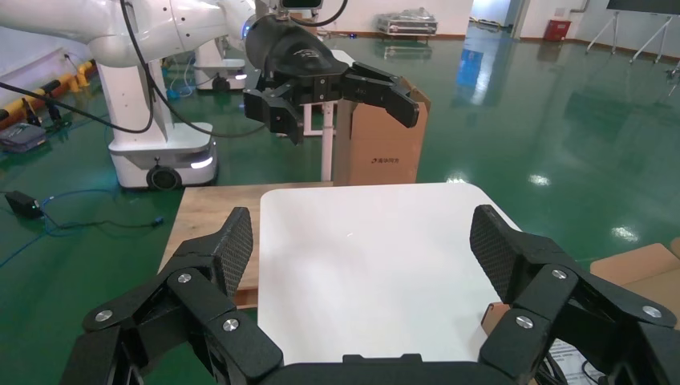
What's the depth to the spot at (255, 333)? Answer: About 7.9cm
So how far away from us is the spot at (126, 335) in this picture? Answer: About 8.6cm
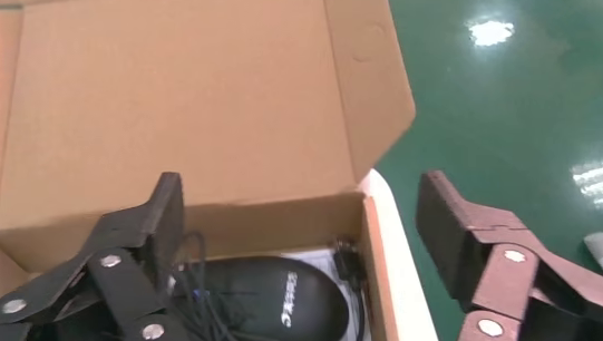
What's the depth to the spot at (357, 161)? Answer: About 26.7cm
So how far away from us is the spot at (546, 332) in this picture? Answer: About 10.3cm
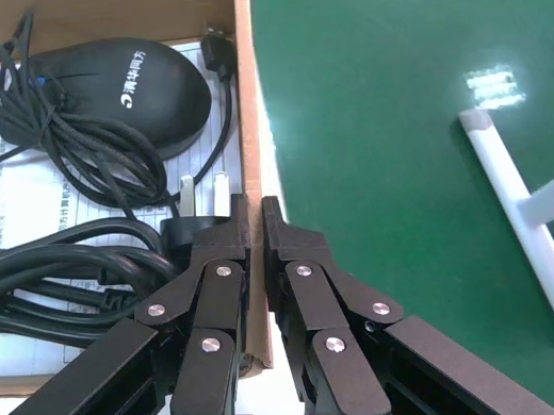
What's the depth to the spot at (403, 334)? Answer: About 9.5cm
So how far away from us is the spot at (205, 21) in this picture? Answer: About 24.0cm
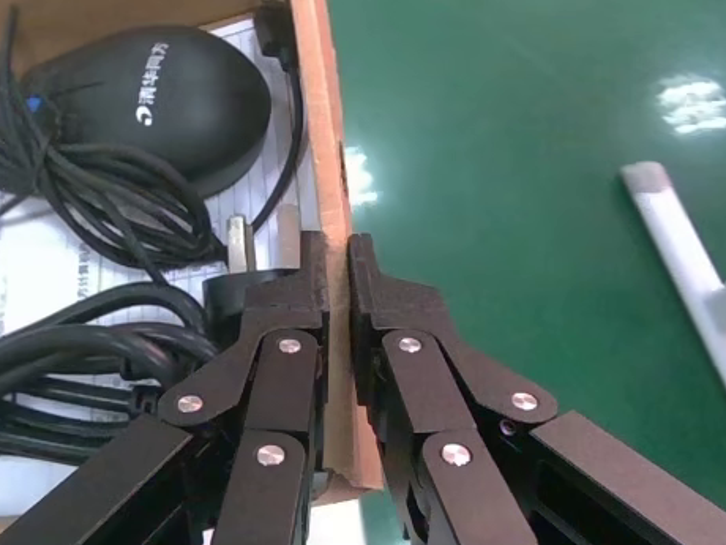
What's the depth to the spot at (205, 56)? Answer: About 21.0cm
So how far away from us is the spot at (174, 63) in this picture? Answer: About 20.7cm
